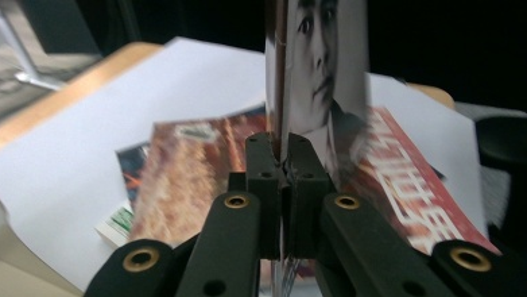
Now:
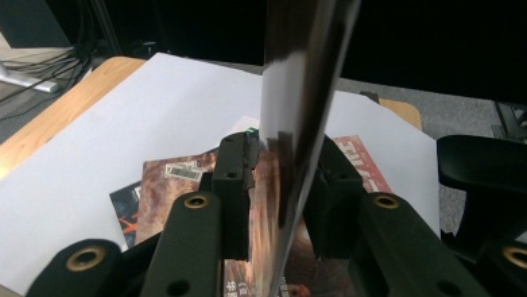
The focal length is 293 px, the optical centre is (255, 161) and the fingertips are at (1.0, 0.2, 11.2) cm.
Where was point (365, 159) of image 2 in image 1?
[394, 129]
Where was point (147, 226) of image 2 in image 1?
[152, 180]
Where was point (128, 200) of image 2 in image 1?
[135, 157]
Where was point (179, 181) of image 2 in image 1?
[190, 141]
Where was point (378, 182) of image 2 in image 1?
[409, 151]
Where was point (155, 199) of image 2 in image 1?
[163, 156]
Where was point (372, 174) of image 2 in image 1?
[402, 142]
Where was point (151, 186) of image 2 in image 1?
[160, 145]
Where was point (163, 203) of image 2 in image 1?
[171, 159]
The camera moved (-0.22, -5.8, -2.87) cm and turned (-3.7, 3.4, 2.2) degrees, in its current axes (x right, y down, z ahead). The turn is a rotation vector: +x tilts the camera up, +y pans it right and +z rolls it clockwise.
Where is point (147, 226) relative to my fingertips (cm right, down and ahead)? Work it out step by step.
Same point in image 1: (152, 180)
Lens distortion: small
Without the rotation = (152, 180) rotated by (3.7, -3.4, -2.2) degrees = (133, 166)
Disparity in y = 166 − 226 = -60 px
Pixels from centre = 166 − 161 = 5 px
Depth = (focal length × move down − pixels from centre × move ahead) / disparity = (293 × (-5.8) − 5 × (-2.87)) / (-60) = (-1699.4 − (-14.35)) / (-60) = -1685.05 / (-60) = 28.1 cm
Right of the camera = (x − centre x) × depth / focal length = (147 − 255) × 28.1 / 293 = -10.4 cm
Down from the camera = (y − centre y) × depth / focal length = (226 − 161) × 28.1 / 293 = 6.2 cm
From the fingertips = (right, down, depth) − fingertips = (-10.4, 6.2, 28.1) − (1.0, 0.2, 11.2) = (-11.4, 6.0, 16.9) cm
Between the fingers? no
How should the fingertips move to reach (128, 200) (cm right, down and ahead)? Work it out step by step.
Same point in image 1: (135, 157)
Lens distortion: small
Without the rotation = (135, 157) rotated by (3.7, -3.4, -2.2) degrees = (113, 143)
Disparity in y = 143 − 200 = -57 px
Pixels from centre = 143 − 161 = -18 px
Depth = (focal length × move down − pixels from centre × move ahead) / disparity = (293 × (-5.8) − (-18) × (-2.87)) / (-57) = (-1699.4 − 51.66) / (-57) = -1751.06 / (-57) = 30.7 cm
Right of the camera = (x − centre x) × depth / focal length = (128 − 255) × 30.7 / 293 = -13.3 cm
Down from the camera = (y − centre y) × depth / focal length = (200 − 161) × 30.7 / 293 = 4.1 cm
From the fingertips = (right, down, depth) − fingertips = (-13.3, 4.1, 30.7) − (1.0, 0.2, 11.2) = (-14.3, 3.9, 19.5) cm
Between the fingers? no
